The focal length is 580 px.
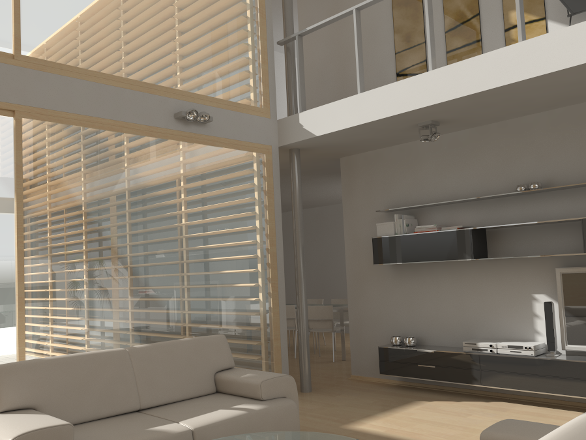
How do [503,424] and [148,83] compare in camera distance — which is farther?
[148,83]

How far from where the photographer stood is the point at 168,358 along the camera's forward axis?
4.18 metres

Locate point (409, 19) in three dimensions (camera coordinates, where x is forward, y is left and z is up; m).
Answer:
(6.53, -1.30, 2.24)

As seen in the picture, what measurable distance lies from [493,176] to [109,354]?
156 inches

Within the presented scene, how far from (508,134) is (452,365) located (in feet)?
7.63

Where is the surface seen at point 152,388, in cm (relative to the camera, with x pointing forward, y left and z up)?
(399, 97, -117)

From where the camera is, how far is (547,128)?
5410 millimetres

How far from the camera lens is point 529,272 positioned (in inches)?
216

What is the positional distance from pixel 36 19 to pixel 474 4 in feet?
13.7

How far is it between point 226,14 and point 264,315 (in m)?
3.16

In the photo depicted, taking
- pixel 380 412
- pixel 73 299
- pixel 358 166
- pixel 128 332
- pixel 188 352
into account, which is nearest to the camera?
pixel 188 352

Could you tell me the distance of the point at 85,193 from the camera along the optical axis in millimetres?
4755

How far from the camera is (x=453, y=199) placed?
607cm

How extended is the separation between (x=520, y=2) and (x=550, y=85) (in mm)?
683

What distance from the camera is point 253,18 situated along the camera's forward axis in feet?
20.7

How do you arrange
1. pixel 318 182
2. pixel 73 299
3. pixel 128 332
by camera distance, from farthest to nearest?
pixel 318 182, pixel 128 332, pixel 73 299

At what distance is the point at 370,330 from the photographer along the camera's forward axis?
678 cm

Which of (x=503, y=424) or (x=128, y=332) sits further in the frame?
(x=128, y=332)

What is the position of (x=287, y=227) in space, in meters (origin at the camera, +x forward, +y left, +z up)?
(13.27, 0.14, -0.18)

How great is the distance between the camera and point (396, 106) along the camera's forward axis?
5.29 meters

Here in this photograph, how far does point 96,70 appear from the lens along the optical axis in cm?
494

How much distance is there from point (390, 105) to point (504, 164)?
4.37 feet
